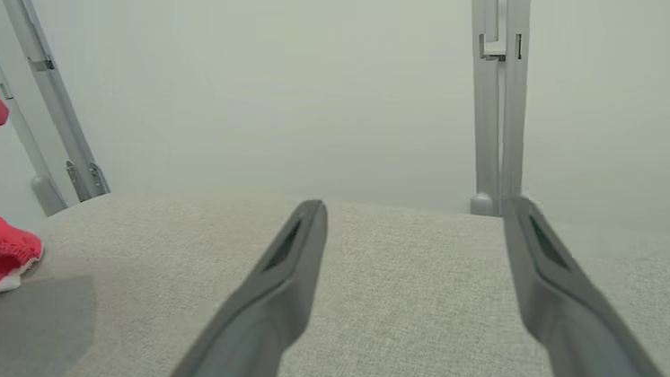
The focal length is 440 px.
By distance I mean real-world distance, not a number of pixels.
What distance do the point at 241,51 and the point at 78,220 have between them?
40.1cm

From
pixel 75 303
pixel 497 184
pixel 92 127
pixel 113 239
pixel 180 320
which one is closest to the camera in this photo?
pixel 180 320

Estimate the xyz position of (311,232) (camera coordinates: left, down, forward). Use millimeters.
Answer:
(5, 10, 101)

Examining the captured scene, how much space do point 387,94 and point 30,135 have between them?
33.90 inches

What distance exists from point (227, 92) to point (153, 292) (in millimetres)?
560

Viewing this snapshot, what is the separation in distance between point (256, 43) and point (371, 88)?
8.99 inches

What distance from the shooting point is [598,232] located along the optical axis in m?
0.38

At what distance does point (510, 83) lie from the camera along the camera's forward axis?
620mm

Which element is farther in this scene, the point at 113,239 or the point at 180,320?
the point at 113,239

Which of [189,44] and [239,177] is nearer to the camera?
[189,44]

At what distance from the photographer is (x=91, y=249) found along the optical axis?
494mm

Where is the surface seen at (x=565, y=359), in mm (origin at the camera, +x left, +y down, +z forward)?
(-39, 29, 70)

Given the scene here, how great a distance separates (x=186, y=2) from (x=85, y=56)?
33.7cm

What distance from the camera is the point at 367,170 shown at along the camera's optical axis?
31.92 inches

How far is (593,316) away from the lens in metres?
0.07

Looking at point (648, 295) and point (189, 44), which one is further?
point (189, 44)

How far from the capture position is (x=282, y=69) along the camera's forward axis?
80.2 centimetres

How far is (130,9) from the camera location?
90.7cm

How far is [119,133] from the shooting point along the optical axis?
1098 mm

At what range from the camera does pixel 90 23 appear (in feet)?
3.21

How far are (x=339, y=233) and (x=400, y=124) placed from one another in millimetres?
354

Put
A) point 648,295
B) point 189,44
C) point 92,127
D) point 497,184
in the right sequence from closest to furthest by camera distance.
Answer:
point 648,295 → point 497,184 → point 189,44 → point 92,127

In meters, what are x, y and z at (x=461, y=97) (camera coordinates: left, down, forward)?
(-0.197, -0.142, 0.665)
